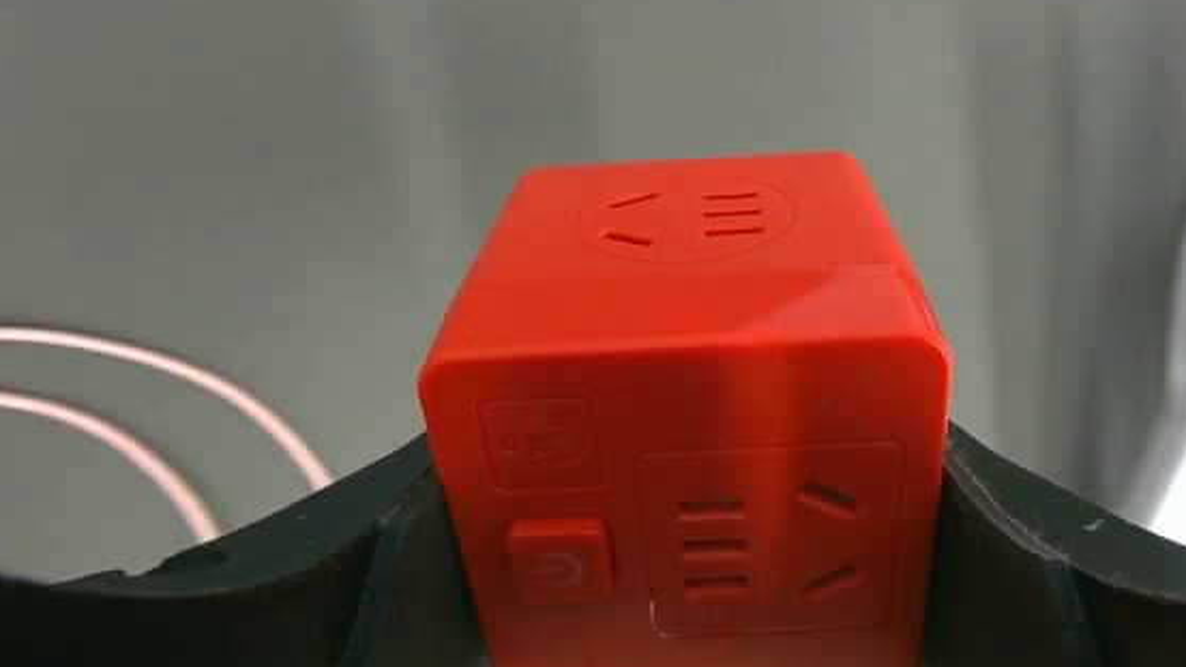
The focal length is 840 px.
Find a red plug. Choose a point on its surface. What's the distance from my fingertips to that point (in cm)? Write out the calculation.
Where the fingertips would meet: pixel (700, 405), depth: about 14.9 cm
Red plug: pixel (687, 382), depth: about 8.7 cm
Forward = object depth - fingertip depth = 8.7 - 14.9 = -6.2 cm
Right of the fingertips: about -0.2 cm
Down from the fingertips: about -1.0 cm
Distance = sqrt(forward^2 + right^2 + down^2) = sqrt((-6.2)^2 + (-0.2)^2 + (-1.0)^2) = 6.3 cm
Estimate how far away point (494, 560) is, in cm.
9.9
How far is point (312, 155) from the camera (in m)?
0.227
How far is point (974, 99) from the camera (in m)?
0.342
